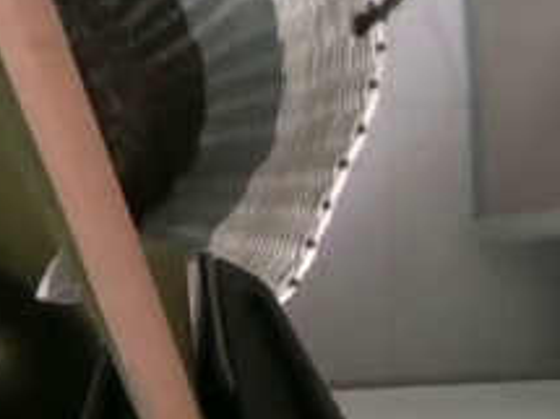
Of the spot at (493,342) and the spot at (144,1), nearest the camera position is the spot at (144,1).
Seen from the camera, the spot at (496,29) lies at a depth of 1.36m.
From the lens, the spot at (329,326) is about 1.25m away.
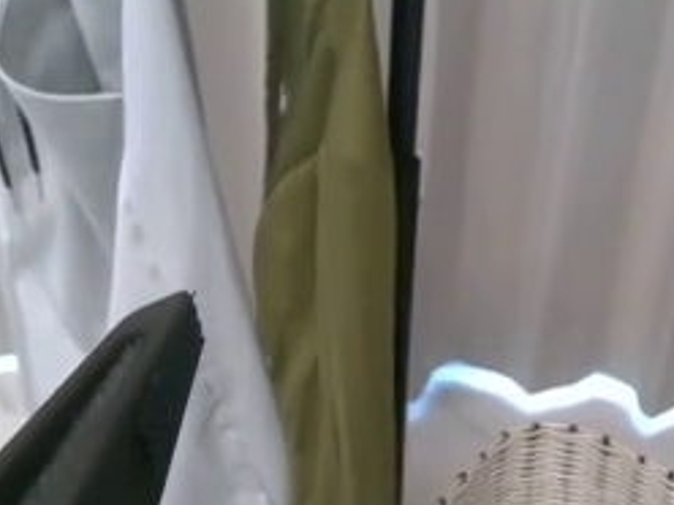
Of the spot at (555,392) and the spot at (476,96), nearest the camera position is the spot at (476,96).
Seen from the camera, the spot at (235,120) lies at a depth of 1.33m.
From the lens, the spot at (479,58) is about 1.24m away.
